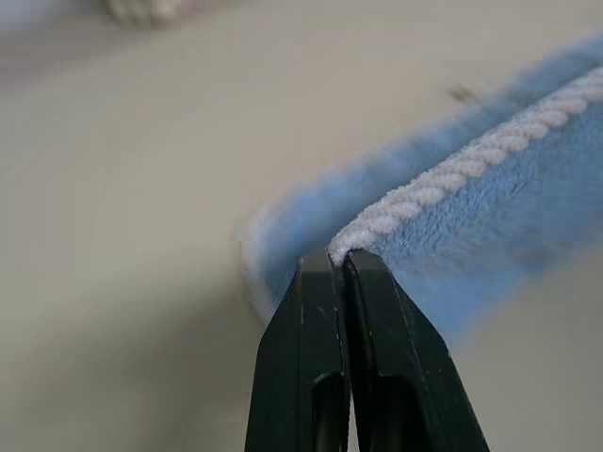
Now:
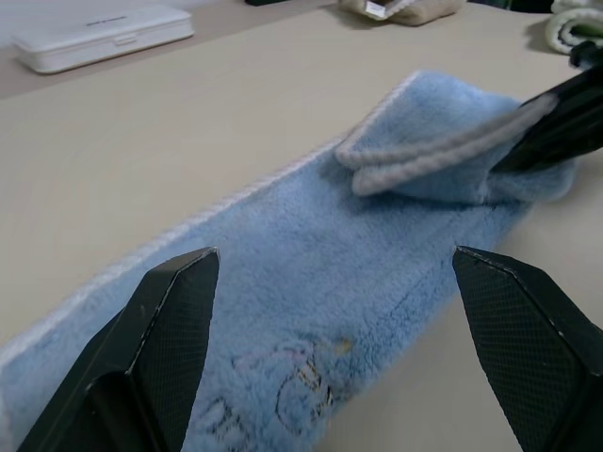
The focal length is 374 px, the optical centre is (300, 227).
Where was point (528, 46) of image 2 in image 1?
out of view
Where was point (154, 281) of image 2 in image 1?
on the gripper
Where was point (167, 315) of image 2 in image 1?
on the gripper
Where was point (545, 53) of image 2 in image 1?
out of view
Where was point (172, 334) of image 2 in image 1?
on the gripper
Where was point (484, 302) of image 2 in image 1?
on the gripper
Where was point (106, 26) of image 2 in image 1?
out of view
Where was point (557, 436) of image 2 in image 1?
on the gripper
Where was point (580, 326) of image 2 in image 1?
on the gripper
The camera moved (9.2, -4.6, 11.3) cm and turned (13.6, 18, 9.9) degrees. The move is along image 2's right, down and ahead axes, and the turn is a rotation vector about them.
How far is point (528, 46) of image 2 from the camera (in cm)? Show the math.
Match in image 1: out of view, so can't triangulate
Estimated depth: about 41.8 cm
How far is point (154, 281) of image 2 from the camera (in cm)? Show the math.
Match in image 1: it moves with the camera, so can't triangulate
Estimated depth: about 7.5 cm
